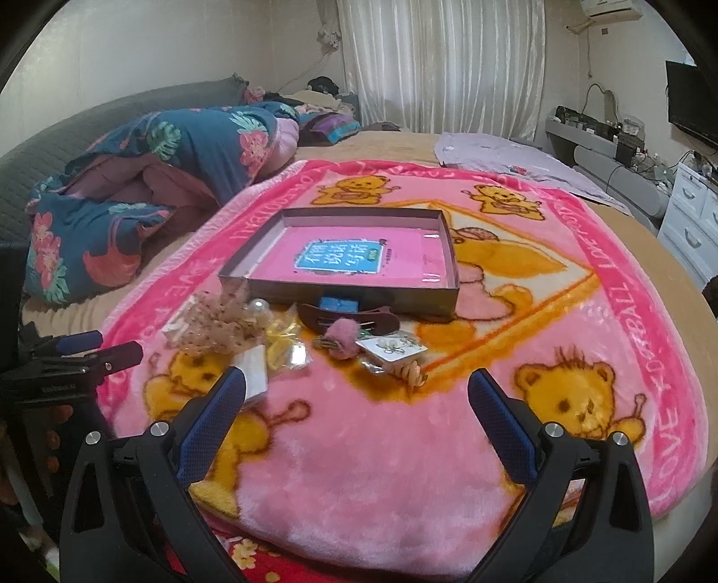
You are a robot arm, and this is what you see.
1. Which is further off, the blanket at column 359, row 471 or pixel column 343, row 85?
pixel column 343, row 85
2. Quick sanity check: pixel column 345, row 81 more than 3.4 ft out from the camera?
yes
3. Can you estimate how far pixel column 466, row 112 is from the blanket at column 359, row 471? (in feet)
9.7
